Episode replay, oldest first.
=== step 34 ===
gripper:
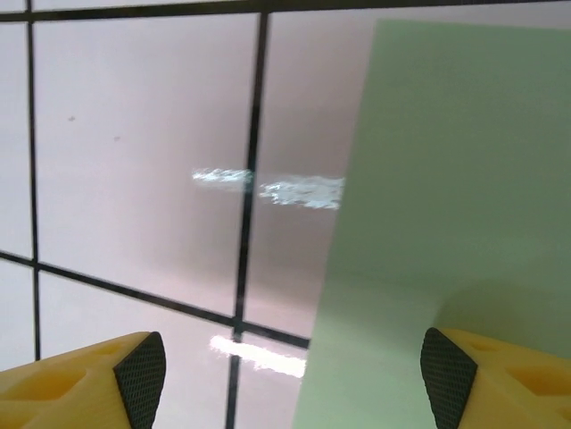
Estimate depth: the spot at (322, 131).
Estimated at 10.1 cm.
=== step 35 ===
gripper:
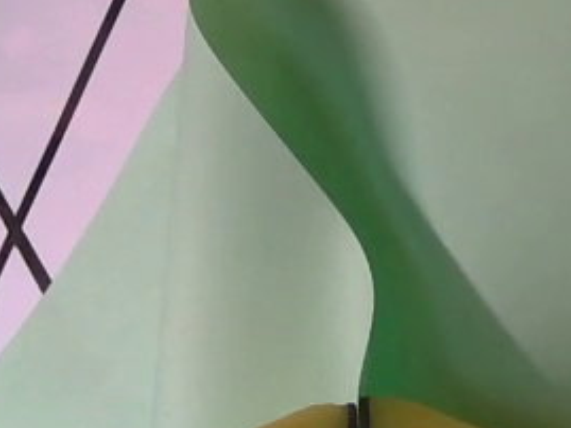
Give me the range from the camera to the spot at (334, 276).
About 11.3 cm from the camera.
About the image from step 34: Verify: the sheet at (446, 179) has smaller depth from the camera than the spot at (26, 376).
No.
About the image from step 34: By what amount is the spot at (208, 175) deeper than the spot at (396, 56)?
2.4 cm, approximately.
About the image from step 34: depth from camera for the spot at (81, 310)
About 14.6 cm from the camera.
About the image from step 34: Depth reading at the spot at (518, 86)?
That's 8.3 cm.
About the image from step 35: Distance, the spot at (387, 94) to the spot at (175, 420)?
It's about 6.2 cm.
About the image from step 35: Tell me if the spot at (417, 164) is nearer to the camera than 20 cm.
Yes.
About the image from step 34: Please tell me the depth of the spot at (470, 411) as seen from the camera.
7.0 cm, roughly.
